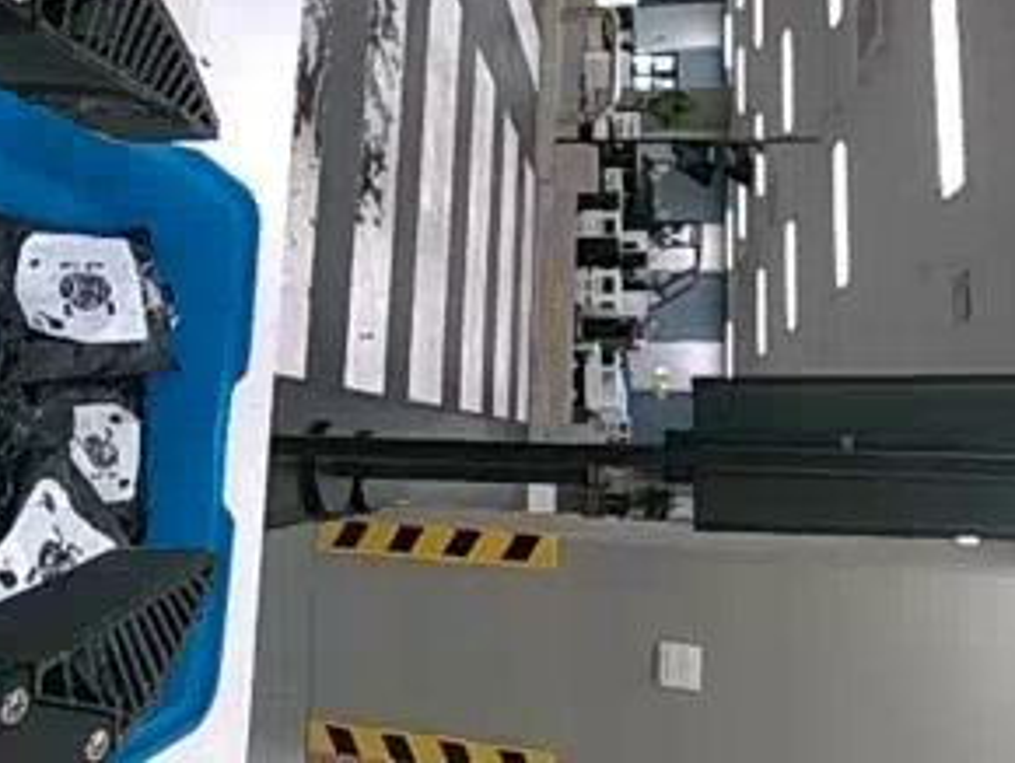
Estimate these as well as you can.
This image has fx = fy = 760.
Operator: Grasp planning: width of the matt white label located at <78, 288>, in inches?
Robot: Roughly 2.4 inches
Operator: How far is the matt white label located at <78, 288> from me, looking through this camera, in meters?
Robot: Roughly 0.382 meters
